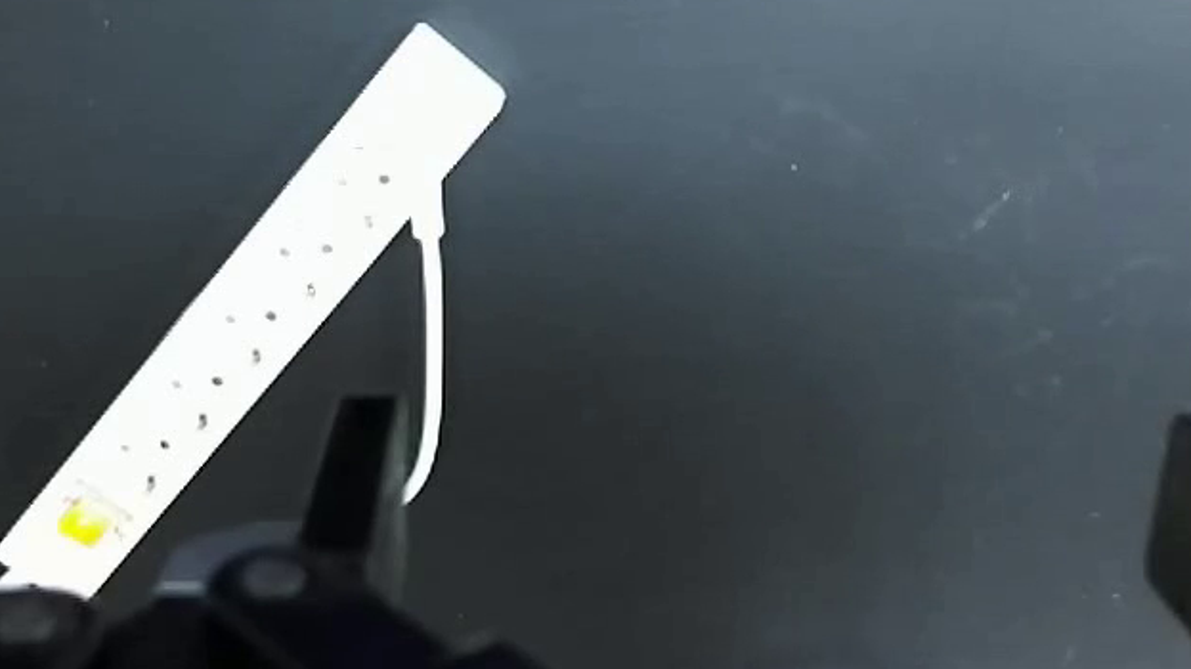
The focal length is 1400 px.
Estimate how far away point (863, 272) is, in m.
0.643
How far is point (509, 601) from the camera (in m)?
0.705
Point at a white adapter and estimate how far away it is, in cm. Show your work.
Position in the image: (410, 127)
Edge pixels: (199, 293), (285, 363)
Apparent size = sqrt((285 - 199)**2 + (363 - 293)**2) = 111 px
Physical size ~ 5.0 cm
Depth = focal length * physical size / apparent size = 1400 * 5.0 / 111 = 63.1 cm
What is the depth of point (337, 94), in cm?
62.8
